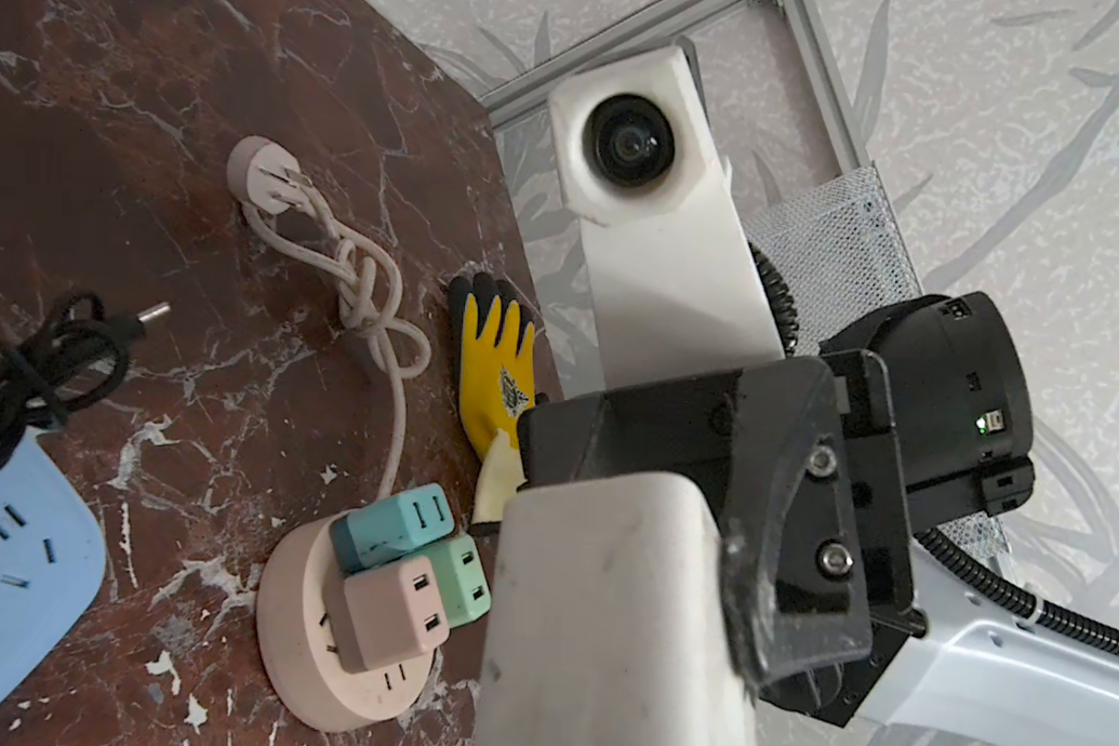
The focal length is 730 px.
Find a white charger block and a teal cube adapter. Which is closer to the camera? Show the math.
White charger block: pixel (617, 734), depth ~ 7.9 cm
Teal cube adapter: pixel (394, 528), depth ~ 34.7 cm
Comparison: 7.9 < 34.7
Answer: white charger block
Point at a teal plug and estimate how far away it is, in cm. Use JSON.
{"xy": [452, 555], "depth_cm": 37.4}
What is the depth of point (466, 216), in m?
0.70
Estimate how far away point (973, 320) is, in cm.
24.5
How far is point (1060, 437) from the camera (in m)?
0.70
